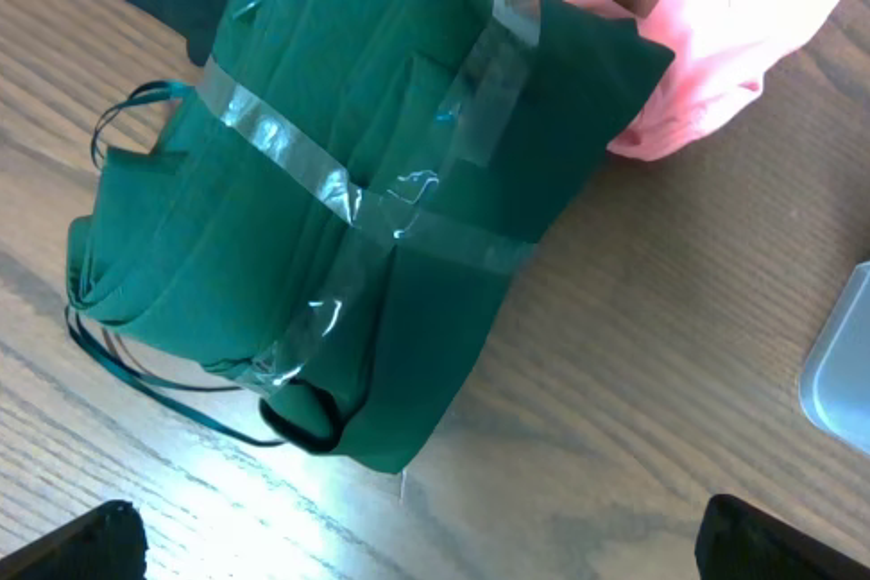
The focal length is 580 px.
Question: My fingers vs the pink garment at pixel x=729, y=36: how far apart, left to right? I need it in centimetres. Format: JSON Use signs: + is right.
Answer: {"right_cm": 11.7}

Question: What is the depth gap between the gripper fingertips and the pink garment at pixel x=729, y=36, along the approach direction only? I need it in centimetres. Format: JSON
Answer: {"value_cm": 16.5}

